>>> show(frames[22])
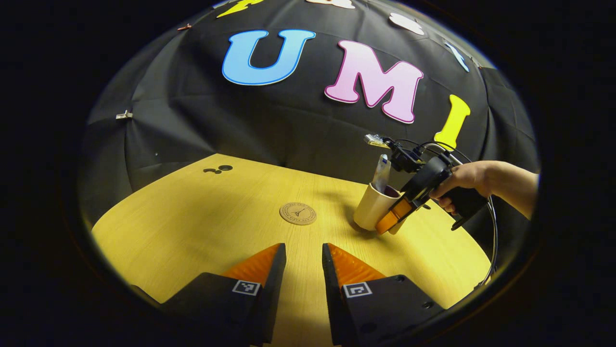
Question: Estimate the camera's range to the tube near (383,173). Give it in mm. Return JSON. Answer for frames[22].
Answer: {"result_mm": 308}

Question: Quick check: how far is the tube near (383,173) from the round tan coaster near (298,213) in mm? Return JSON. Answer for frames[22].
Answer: {"result_mm": 223}

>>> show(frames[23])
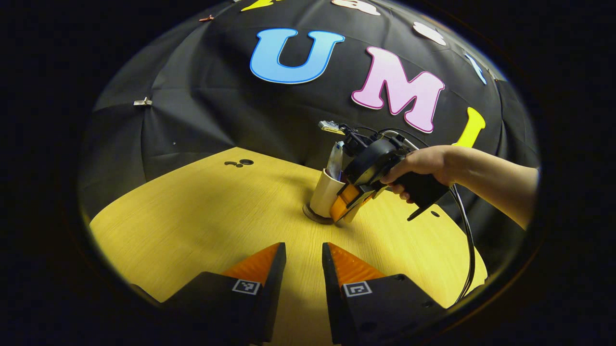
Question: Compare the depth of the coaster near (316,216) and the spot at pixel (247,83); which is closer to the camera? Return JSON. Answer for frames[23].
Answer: {"result": "coaster near (316,216)"}

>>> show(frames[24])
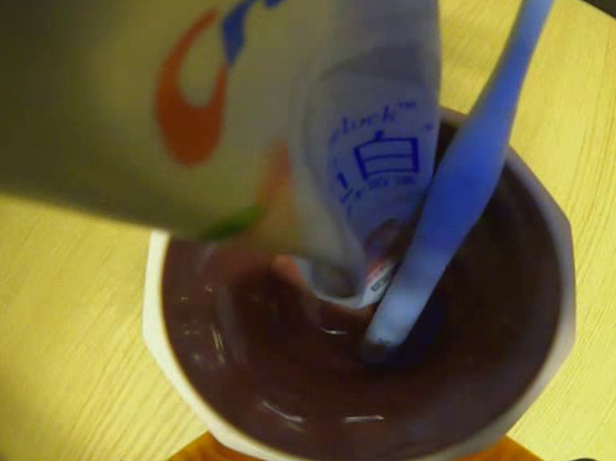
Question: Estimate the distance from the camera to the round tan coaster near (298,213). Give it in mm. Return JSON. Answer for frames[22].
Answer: {"result_mm": 360}

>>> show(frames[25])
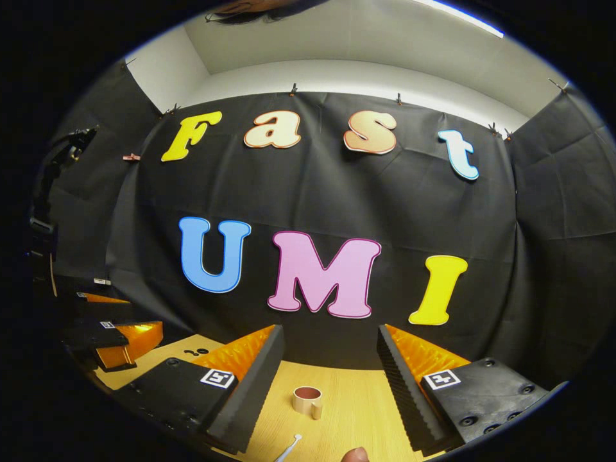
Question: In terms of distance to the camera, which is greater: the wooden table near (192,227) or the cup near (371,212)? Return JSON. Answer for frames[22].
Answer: {"result": "cup"}

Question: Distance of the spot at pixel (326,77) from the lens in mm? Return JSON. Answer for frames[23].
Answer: {"result_mm": 411}

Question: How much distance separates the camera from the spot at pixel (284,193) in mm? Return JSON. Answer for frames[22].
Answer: {"result_mm": 445}

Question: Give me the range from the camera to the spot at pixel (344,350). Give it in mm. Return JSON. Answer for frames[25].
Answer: {"result_mm": 638}

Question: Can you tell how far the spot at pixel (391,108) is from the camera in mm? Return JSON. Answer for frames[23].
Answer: {"result_mm": 433}

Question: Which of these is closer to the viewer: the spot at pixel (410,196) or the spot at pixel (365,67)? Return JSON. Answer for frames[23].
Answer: {"result": "spot at pixel (410,196)"}

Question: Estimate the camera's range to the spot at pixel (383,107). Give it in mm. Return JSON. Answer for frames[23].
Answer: {"result_mm": 438}

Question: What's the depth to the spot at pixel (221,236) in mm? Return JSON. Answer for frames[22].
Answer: {"result_mm": 228}

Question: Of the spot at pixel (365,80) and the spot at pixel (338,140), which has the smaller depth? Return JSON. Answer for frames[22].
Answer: {"result": "spot at pixel (365,80)"}

